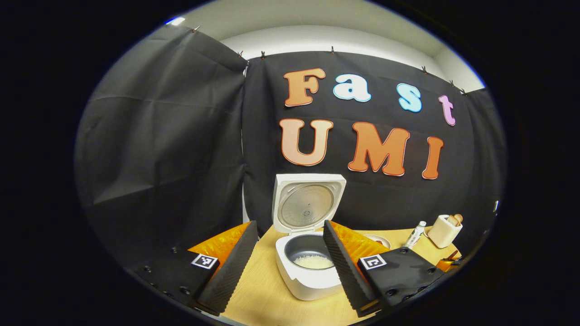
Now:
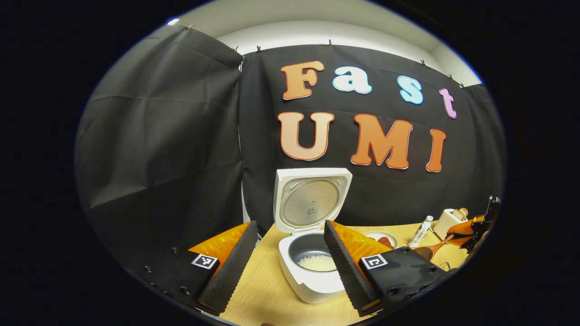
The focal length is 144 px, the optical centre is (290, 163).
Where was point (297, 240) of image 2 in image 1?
[293, 240]
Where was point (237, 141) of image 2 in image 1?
[240, 144]
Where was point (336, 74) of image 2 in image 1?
[337, 82]
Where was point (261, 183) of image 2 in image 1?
[261, 186]
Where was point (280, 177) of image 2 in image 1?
[279, 181]
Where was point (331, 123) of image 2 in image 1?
[330, 130]
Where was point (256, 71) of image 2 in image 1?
[260, 77]
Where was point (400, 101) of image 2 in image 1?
[398, 109]
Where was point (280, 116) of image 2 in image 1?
[281, 122]
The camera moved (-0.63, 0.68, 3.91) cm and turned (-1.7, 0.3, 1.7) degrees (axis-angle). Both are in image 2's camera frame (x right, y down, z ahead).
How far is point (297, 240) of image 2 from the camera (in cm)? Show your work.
Same point in image 1: (293, 240)
Lens distortion: too large to triangulate
Depth by eye ~ 42.6 cm
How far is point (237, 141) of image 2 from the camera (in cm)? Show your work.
Same point in image 1: (240, 144)
Lens distortion: small
Corrected for the turn = (240, 144) rotated by (1.7, -0.3, -1.7) degrees = (238, 141)
Shift in x = 238 - 237 = 1 px, too small to triangulate
Depth by eye ~ 91.8 cm
